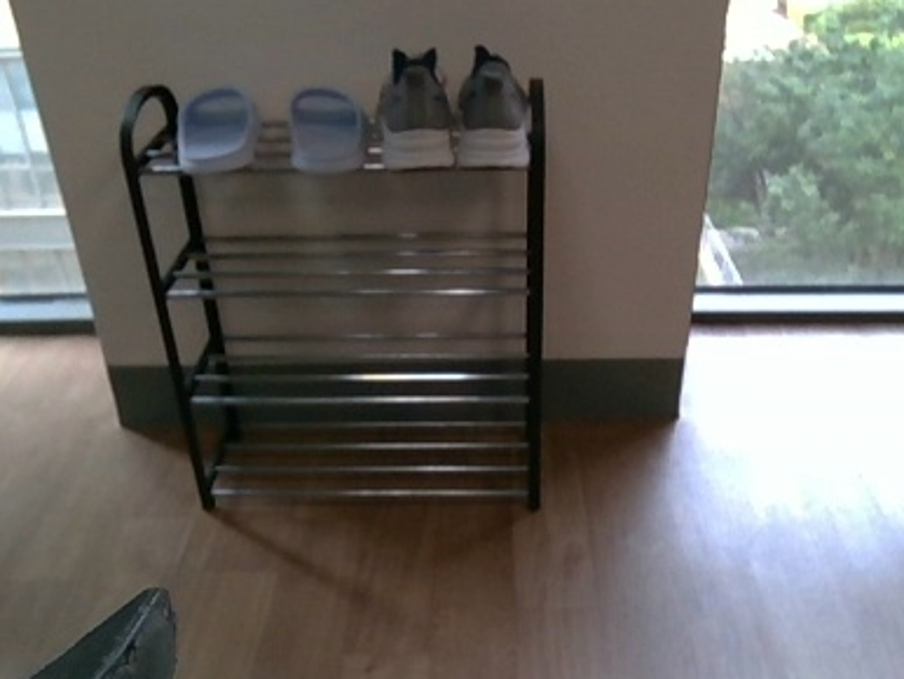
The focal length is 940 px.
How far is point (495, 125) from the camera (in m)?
1.178
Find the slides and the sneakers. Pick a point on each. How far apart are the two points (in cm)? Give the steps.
Slides: pixel (214, 132), depth ≈ 119.3 cm
Sneakers: pixel (420, 111), depth ≈ 117.5 cm
Gap in the image plane ≈ 26.7 cm
Depth gap = 119.3 - 117.5 = 1.8 cm
Straight-line distance = √(gap in the image plane² + depth gap²) = √(26.7² + 1.8²) = 26.8 cm
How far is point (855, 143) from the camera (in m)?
1.733
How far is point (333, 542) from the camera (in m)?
1.245
